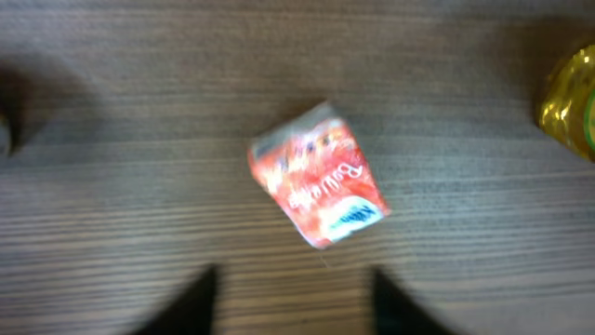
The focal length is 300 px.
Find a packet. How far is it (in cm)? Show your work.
Pixel: (316, 189)
Edge pixels: (285, 123), (346, 237)
Span in pixels = sqrt((346 - 285)^2 + (237 - 123)^2) = 129 px
True span ≈ 7.5 cm
Distance from the camera = focal length * true span / span in pixels = 300 * 7.5 / 129 = 17.4 cm
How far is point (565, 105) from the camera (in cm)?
15.9
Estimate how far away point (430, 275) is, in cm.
25.1
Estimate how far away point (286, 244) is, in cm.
21.6
